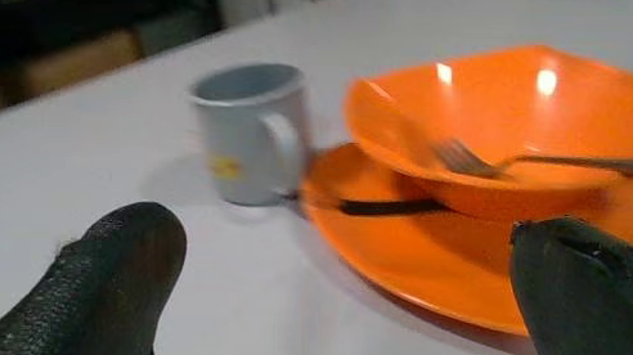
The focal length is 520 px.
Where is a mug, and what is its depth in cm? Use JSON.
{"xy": [251, 131], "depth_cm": 32.6}
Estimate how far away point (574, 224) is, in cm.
8.8
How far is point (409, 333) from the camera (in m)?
0.249
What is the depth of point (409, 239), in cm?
30.1
